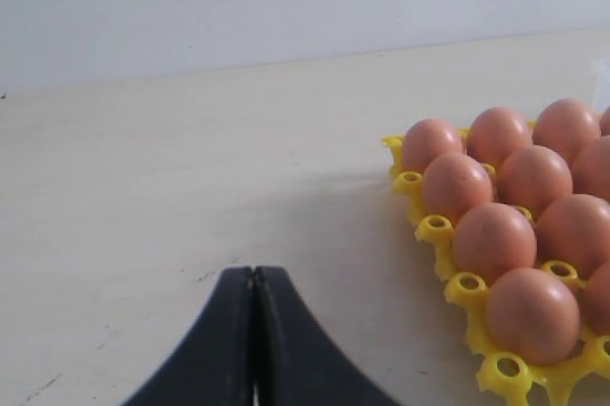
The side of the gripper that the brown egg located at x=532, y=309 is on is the right.
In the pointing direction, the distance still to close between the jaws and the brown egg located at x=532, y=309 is 114 millimetres.
